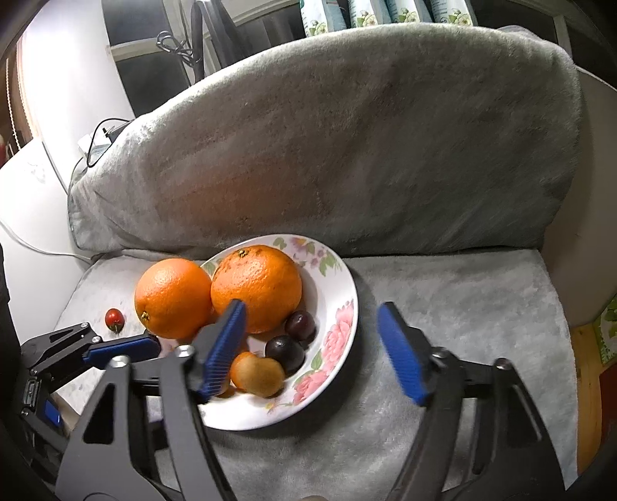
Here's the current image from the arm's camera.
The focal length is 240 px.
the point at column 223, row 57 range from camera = 30.0 in
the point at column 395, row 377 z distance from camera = 5.1 in
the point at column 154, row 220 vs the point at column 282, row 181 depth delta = 2.6 in
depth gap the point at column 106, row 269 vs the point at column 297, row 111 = 8.8 in
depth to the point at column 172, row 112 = 6.4 in
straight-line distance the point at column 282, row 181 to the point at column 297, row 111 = 2.4 in
